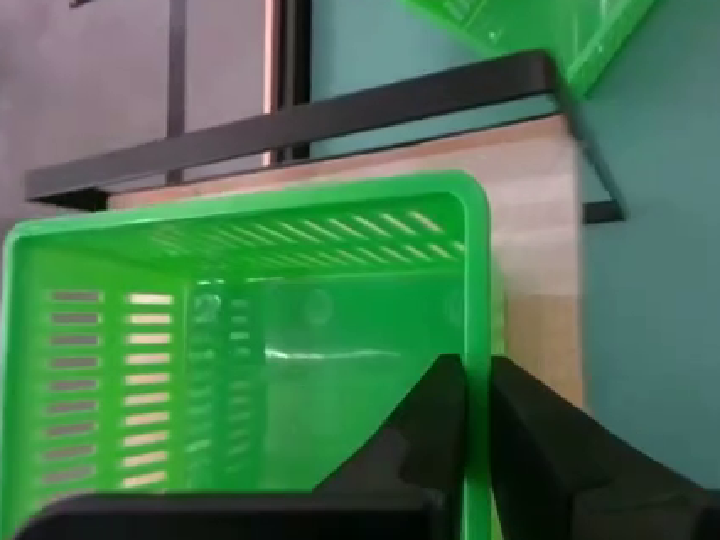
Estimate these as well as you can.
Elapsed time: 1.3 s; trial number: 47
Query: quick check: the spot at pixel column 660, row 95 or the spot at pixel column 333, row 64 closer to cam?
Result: spot at pixel column 660, row 95
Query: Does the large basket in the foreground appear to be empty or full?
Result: It appears empty.
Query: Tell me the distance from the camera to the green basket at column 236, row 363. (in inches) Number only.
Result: 7.5
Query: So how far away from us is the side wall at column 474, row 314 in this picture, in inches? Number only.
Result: 3.7
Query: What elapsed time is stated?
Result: 1.3 s
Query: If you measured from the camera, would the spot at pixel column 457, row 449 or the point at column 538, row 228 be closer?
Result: spot at pixel column 457, row 449
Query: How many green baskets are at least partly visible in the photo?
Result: Two green baskets are at least partly visible.
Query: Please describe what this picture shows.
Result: A dark gripper reaches over the rim of a green plastic basket with slotted sides, beside a black frame and a pale board on a blue-green surface, with part of another green item at the top.
